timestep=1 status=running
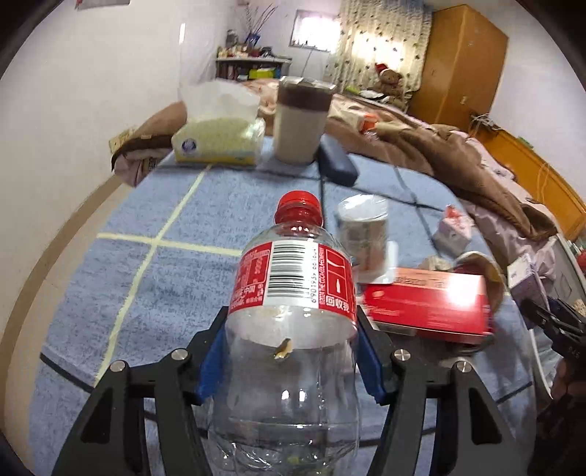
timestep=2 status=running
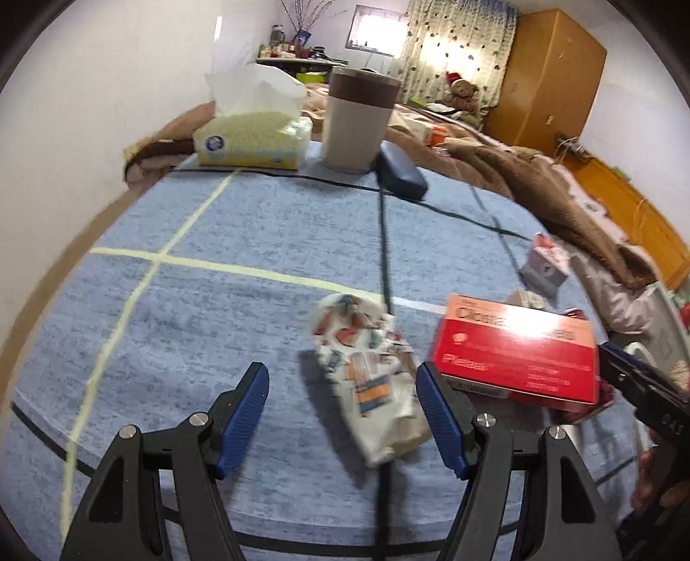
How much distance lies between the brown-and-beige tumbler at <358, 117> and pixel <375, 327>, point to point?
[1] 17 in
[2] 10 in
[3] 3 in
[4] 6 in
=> 2
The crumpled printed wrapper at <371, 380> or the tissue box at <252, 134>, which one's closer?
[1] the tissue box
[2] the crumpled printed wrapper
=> 2
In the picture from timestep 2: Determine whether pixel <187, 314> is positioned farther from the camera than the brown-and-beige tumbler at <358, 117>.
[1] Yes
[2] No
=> 2
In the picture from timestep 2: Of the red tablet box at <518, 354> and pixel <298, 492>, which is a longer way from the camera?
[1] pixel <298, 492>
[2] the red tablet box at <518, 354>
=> 2
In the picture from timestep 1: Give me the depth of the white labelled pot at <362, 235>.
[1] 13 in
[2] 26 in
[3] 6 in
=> 3
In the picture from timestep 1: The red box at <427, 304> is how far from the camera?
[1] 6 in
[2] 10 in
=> 1
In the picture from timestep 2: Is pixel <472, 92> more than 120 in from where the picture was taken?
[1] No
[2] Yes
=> 1
